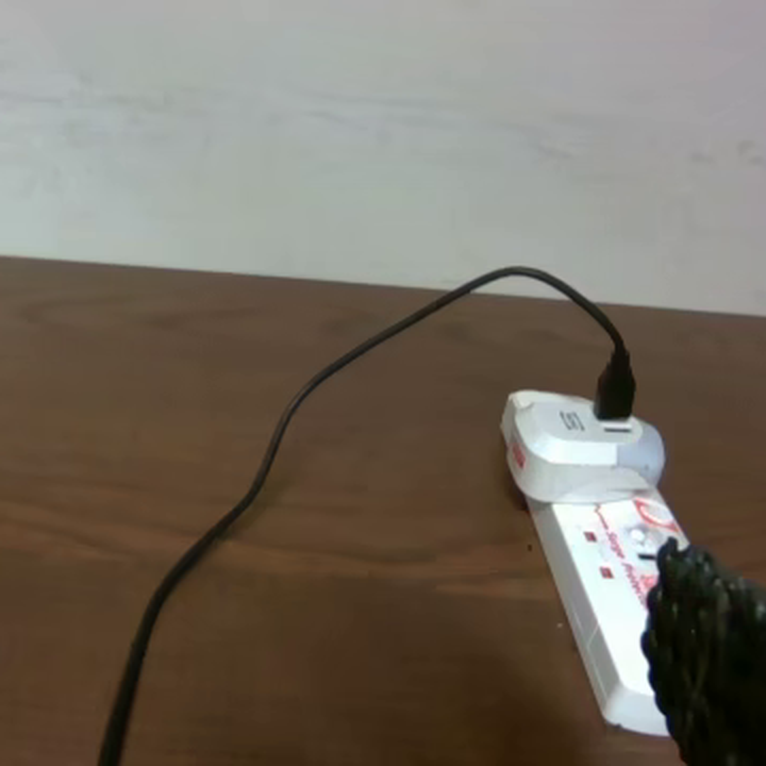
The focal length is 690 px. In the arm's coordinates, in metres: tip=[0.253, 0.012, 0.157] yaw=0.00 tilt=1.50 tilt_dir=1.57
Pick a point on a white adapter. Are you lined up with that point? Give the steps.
White adapter: at (586, 460)
Going straight down, the gripper lands: below the image
Error right in the image ≈ 0.139 m
Error up in the image ≈ 0.197 m
Image right, in the arm's axes = (cos(yaw), sin(yaw)) = (cos(0.00), sin(0.00)) = (1.000, 0.000)
Image up, in the arm's axes = (-sin(yaw), cos(yaw)) = (0.000, 1.000)
Move = error right × image right + error up × image up = 0.139 × (1.000, 0.000) + 0.197 × (0.000, 1.000) = (0.139, 0.197) m
Target = tip + move = (0.253, 0.012) + (0.139, 0.197) = (0.392, 0.209) m
Length of the move = √(0.139² + 0.197²) = 0.241 m
Lined up (within 0.02 m)? 0.241 ≥ 0.02, so no
